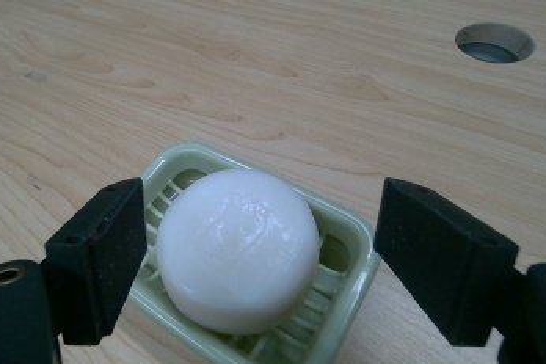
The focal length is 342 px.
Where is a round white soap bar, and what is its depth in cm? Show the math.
Location: (239, 248)
Opposite edges: (199, 324), (274, 175)
Apparent size = √((274 - 199)² + (324 - 175)²) = 167 px
Actual size ≈ 6.6 cm
Distance from the camera = focal length · actual size / apparent size = 342 · 6.6 / 167 = 13.5 cm
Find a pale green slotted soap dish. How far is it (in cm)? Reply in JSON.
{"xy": [349, 236], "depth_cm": 14.9}
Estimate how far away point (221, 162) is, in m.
0.18
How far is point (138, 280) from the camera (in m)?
0.15
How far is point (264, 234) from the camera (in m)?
0.13
